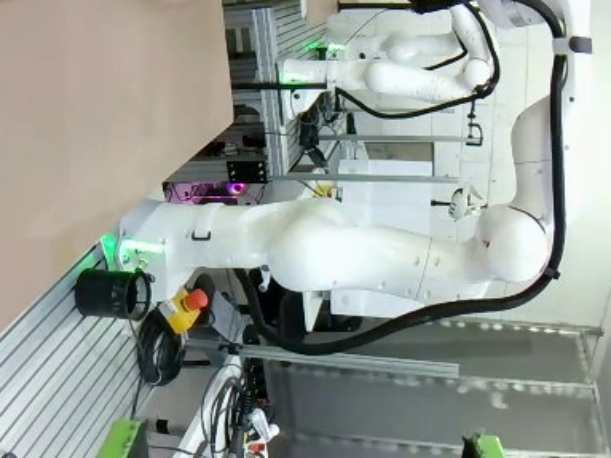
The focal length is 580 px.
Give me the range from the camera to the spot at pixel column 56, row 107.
About 0.61 m.
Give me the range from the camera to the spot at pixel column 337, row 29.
About 2.86 m.
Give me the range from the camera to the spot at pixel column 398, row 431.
About 3.22 m.
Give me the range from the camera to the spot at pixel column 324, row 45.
About 2.39 m.
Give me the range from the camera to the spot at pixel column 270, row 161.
About 1.99 m.
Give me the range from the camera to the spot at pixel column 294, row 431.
About 3.25 m.
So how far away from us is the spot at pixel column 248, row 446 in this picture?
Roughly 1.35 m from the viewpoint.
